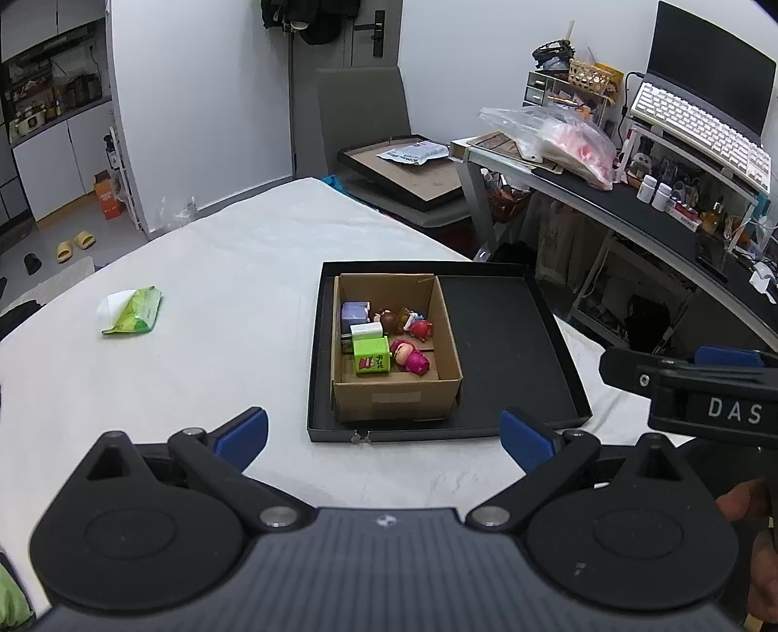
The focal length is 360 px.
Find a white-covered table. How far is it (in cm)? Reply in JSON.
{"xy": [219, 292], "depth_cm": 61.1}
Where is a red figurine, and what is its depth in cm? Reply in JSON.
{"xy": [421, 329], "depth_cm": 52.8}
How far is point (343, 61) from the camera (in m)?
1.223
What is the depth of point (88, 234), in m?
1.462
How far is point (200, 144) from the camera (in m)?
1.385
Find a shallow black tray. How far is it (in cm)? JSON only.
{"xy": [506, 341], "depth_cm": 56.4}
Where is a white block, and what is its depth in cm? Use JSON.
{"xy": [366, 332], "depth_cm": 50.3}
